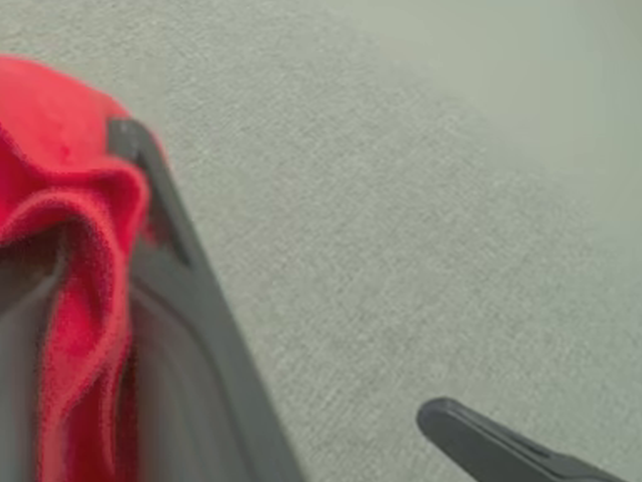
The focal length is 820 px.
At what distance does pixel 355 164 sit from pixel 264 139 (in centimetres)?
5.6

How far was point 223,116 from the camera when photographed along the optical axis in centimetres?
43.6

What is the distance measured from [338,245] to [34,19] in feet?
0.636

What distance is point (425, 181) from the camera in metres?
0.503

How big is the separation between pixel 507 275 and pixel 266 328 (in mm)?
173

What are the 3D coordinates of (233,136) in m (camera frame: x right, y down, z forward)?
(-0.043, -0.054, 0.431)

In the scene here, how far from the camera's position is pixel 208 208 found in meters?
0.385

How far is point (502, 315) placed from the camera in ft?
1.523

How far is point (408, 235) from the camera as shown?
1.511 feet

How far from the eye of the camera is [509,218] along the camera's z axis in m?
0.528

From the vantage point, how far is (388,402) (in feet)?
1.245

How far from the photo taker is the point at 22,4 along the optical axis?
412mm

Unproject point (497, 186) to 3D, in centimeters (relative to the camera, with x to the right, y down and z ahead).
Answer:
(10.1, -3.5, 54.3)

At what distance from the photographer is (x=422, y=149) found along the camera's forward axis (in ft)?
1.719

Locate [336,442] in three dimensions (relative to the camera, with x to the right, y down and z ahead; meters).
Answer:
(0.004, 0.077, 0.350)
